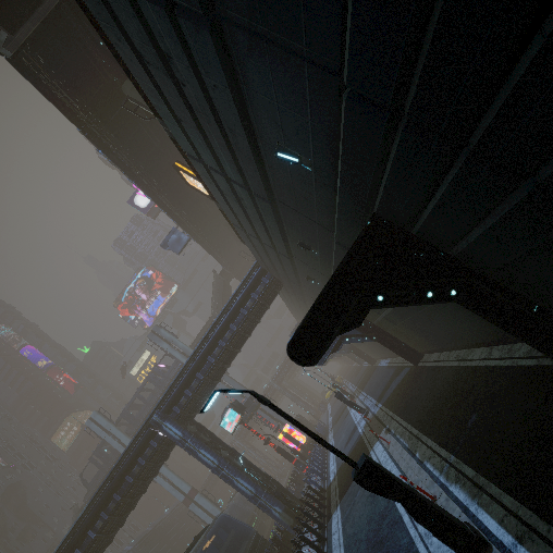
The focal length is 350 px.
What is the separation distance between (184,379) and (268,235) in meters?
13.4

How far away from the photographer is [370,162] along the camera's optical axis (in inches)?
239

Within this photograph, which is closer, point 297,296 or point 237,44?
point 237,44

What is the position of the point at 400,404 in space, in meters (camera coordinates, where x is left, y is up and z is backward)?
(-6.17, -6.36, -16.51)

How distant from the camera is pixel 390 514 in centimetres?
1004

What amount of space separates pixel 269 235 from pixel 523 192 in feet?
38.6

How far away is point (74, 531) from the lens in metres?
22.5

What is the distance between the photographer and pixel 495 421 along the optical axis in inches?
303

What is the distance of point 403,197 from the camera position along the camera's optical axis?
250 inches

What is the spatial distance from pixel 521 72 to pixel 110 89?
78.4ft

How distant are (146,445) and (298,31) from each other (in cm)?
2543

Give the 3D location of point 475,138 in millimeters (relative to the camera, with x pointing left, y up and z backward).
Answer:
(-2504, 1715, -4309)

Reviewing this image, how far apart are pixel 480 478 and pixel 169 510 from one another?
69.8 meters

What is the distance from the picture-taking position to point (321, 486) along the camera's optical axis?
2134 centimetres

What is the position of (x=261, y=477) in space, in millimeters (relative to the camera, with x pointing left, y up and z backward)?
(963, -14360, -24131)

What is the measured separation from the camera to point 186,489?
144 feet

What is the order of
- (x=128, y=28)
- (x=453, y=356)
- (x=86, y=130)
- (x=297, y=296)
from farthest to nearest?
1. (x=297, y=296)
2. (x=86, y=130)
3. (x=453, y=356)
4. (x=128, y=28)

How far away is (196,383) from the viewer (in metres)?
24.0

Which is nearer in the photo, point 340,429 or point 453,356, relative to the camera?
point 453,356

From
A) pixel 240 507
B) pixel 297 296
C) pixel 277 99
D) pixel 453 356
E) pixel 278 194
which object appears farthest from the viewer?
pixel 240 507

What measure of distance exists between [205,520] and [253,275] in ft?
117

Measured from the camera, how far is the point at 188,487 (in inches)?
1734

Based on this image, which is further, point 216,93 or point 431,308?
point 431,308
